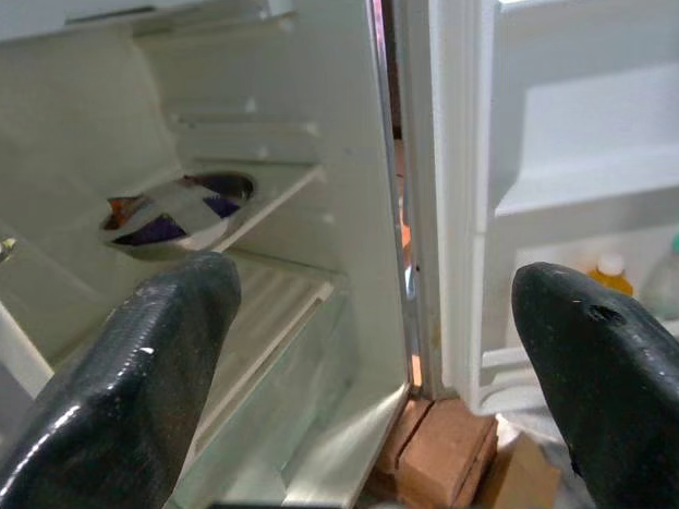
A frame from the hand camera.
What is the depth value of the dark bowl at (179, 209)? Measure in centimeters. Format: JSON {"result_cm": 44.9}
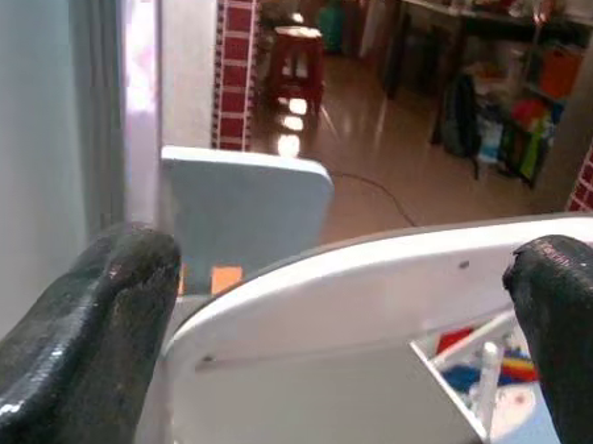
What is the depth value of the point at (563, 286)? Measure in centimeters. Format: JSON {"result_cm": 8.4}
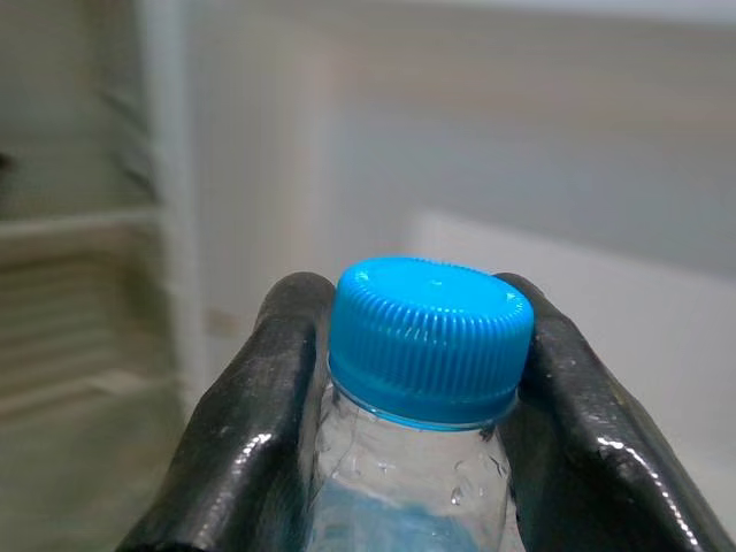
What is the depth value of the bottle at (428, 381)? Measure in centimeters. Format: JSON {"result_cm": 6.1}
